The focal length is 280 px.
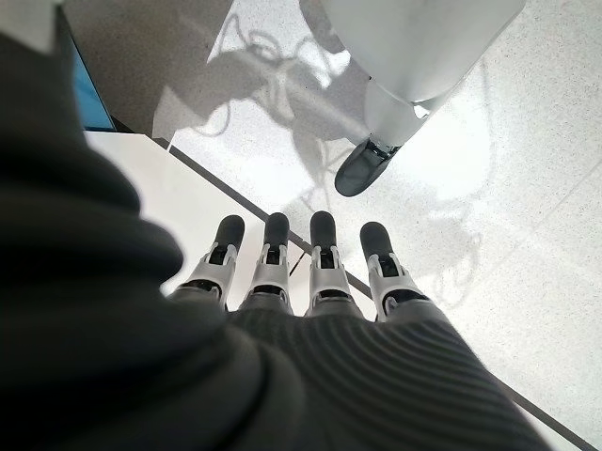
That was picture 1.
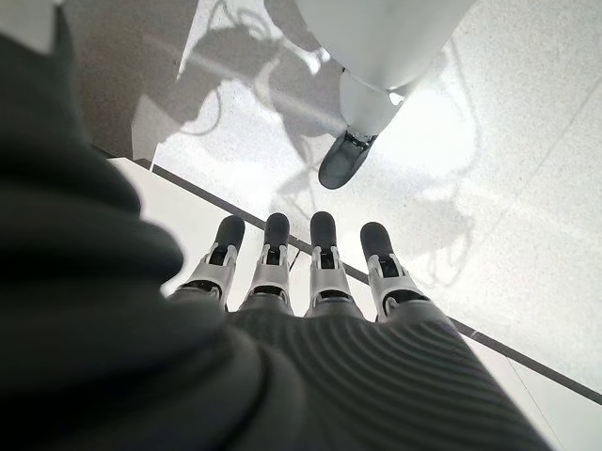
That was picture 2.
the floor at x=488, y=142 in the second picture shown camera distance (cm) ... 46
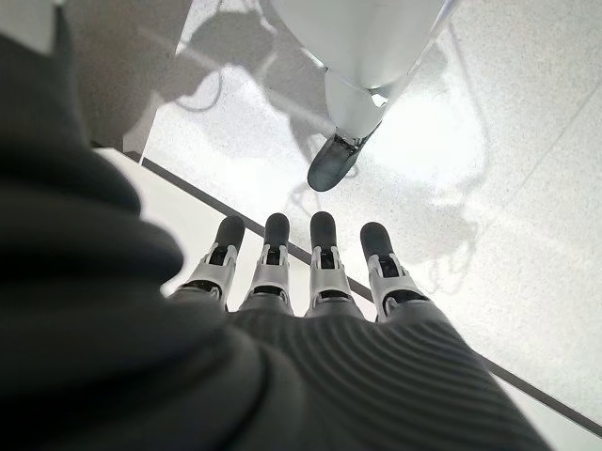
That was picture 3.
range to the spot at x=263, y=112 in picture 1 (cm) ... 54
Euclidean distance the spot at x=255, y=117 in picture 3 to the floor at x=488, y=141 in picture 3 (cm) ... 40
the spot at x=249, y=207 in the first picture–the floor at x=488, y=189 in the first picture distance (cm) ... 42
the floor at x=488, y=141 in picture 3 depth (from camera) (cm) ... 45
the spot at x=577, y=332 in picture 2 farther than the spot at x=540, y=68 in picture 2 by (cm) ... 7
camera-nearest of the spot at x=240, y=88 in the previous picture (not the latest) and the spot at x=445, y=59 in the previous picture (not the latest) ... spot at x=445, y=59 in the previous picture (not the latest)
